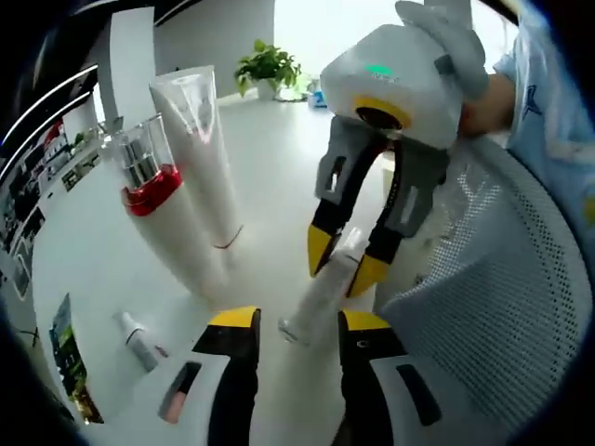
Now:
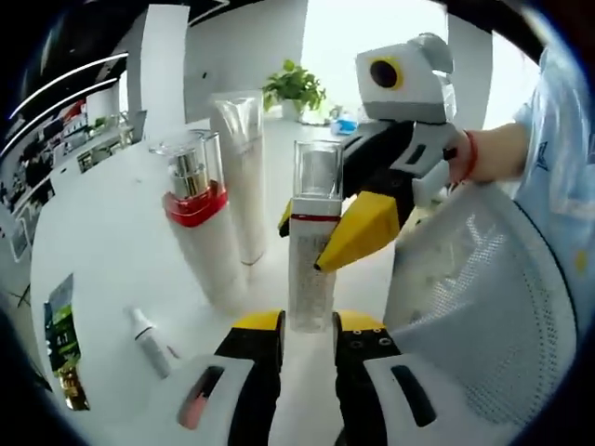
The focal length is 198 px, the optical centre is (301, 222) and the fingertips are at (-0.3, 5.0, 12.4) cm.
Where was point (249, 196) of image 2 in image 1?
[209, 175]
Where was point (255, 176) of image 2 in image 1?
[211, 152]
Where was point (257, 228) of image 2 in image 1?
[226, 207]
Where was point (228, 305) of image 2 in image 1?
[207, 294]
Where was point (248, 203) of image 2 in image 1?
[209, 182]
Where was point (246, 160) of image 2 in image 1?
[198, 137]
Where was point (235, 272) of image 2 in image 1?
[208, 258]
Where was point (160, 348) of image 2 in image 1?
[148, 349]
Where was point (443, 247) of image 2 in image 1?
[436, 208]
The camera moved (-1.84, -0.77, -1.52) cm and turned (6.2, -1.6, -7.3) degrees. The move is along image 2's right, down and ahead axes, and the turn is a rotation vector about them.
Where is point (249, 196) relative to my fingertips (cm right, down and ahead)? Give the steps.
In image 1: (209, 175)
Lens distortion: too large to triangulate
Depth by eye ≈ 14.7 cm
Right of the camera ≈ -4.0 cm
Down from the camera ≈ -2.0 cm
Offset = (right, down, depth) − fingertips = (-4.0, -2.0, 14.7) − (-0.3, 5.0, 12.4) = (-3.7, -7.0, 2.3) cm
Between the fingers? no
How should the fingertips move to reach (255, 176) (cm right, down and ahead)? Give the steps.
In image 1: (211, 152)
Lens distortion: too large to triangulate
Depth by eye ≈ 14.7 cm
Right of the camera ≈ -3.6 cm
Down from the camera ≈ -3.6 cm
Offset = (right, down, depth) − fingertips = (-3.6, -3.6, 14.7) − (-0.3, 5.0, 12.4) = (-3.3, -8.6, 2.3) cm
Between the fingers? no
